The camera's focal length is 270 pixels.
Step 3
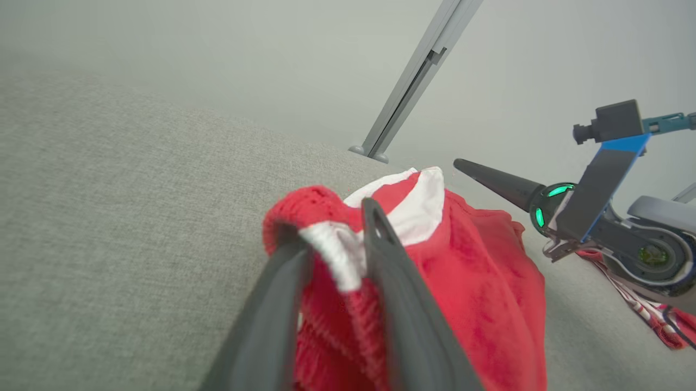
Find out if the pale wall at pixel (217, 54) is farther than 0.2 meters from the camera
Yes.
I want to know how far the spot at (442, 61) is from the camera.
0.542 meters.
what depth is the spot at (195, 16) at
0.458 meters.
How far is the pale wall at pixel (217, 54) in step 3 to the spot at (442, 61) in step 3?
0.443 meters.
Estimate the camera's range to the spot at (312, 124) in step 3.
0.605 meters.
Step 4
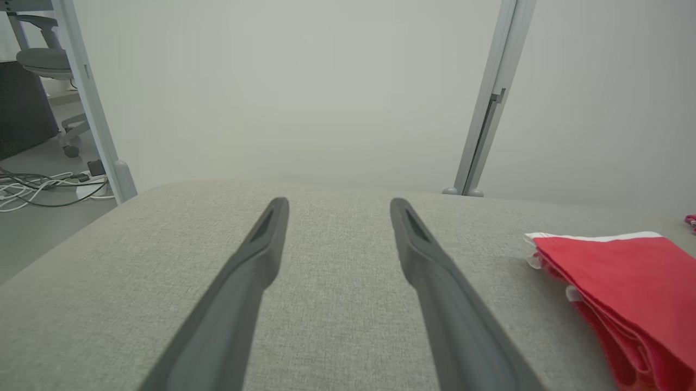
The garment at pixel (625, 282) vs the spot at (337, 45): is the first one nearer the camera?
Yes.
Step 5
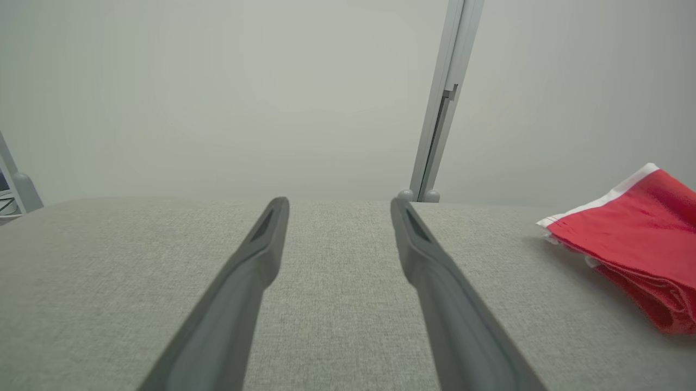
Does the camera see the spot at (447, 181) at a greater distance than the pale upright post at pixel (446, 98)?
Yes.
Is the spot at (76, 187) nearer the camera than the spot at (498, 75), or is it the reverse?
The spot at (498, 75).
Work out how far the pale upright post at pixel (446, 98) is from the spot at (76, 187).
0.957 meters.
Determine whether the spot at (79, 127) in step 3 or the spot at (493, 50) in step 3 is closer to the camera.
The spot at (79, 127) in step 3.
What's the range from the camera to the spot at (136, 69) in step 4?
0.673 meters.
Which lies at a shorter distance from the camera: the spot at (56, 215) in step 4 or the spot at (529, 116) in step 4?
The spot at (529, 116) in step 4.
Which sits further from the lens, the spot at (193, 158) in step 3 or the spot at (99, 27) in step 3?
The spot at (99, 27) in step 3.
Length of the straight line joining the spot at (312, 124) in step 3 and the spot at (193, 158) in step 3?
0.427 meters.
